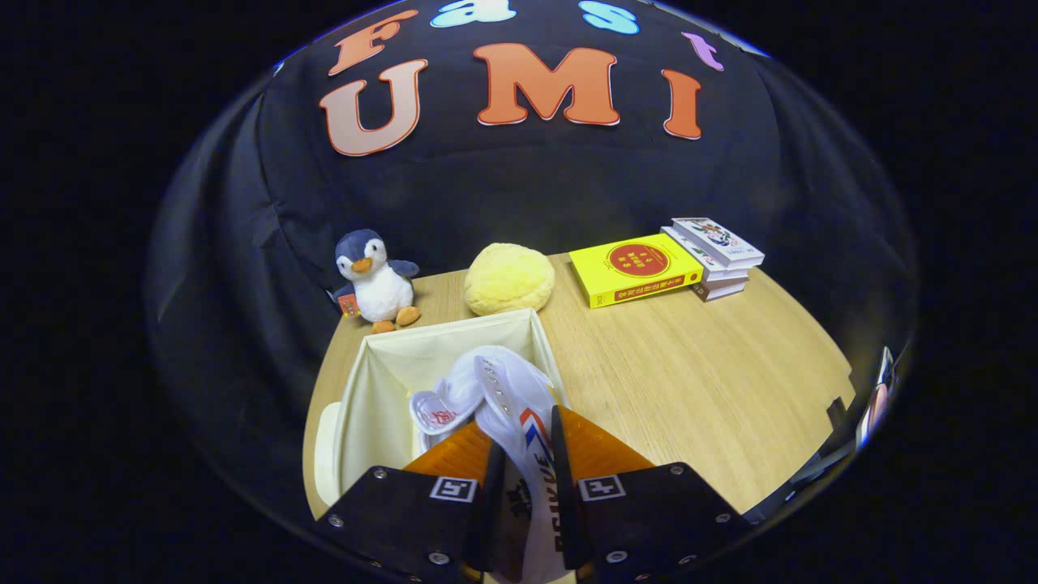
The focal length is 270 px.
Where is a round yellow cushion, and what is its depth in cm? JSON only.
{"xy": [508, 277], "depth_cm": 42.5}
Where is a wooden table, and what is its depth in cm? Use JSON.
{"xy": [688, 382], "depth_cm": 34.3}
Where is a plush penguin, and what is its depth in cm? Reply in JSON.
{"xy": [375, 279], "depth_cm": 43.2}
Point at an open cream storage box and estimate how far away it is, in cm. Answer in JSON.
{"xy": [369, 382], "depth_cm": 24.3}
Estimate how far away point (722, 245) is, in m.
0.505
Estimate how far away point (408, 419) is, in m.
0.293
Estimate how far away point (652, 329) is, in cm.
45.0
